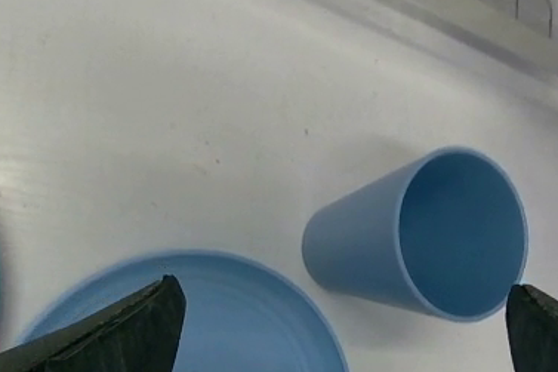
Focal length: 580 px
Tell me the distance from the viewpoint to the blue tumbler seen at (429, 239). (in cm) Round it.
36 cm.

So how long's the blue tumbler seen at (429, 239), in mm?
117 mm.

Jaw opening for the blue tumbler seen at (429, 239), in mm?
79 mm.

